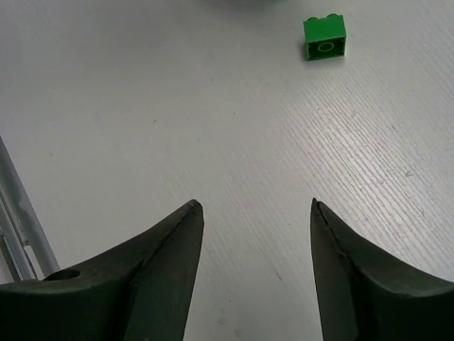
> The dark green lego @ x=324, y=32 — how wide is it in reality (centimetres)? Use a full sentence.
The true width of the dark green lego @ x=324, y=32 is 3.1 cm.
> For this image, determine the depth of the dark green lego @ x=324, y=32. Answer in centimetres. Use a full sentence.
The camera's distance to the dark green lego @ x=324, y=32 comes out to 29.0 cm.
